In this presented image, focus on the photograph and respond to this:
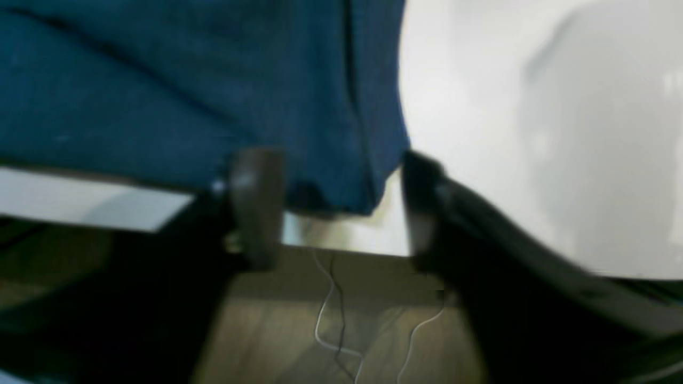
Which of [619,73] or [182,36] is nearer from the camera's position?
[182,36]

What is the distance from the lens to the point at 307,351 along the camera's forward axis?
94.9cm

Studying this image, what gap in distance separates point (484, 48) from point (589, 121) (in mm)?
85

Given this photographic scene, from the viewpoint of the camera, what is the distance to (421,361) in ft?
3.473

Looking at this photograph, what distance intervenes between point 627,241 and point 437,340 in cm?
100.5

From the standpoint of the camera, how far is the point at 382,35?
12.6cm

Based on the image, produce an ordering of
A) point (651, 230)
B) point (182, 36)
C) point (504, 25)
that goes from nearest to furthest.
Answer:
point (182, 36), point (504, 25), point (651, 230)

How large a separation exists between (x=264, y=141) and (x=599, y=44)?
0.627ft

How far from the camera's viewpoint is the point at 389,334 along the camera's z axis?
40.07 inches

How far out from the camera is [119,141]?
11.3cm

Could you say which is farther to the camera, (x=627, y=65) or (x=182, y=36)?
(x=627, y=65)

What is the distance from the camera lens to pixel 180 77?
0.374 ft

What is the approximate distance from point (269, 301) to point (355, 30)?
0.885 m

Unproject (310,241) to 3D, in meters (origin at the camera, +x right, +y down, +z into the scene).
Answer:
(-0.015, 0.024, 0.140)

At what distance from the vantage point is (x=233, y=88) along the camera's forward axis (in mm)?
119

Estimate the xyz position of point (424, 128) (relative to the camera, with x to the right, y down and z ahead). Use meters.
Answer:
(0.040, -0.031, 0.143)

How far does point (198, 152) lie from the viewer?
12.1 cm

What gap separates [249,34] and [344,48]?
0.126 feet

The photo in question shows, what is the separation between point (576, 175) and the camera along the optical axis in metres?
0.175

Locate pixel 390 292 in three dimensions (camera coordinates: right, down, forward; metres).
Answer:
(0.161, 0.334, 0.982)

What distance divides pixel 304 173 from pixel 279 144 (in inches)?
0.64

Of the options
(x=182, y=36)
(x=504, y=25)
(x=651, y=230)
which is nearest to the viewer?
(x=182, y=36)

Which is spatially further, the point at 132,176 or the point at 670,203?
the point at 670,203
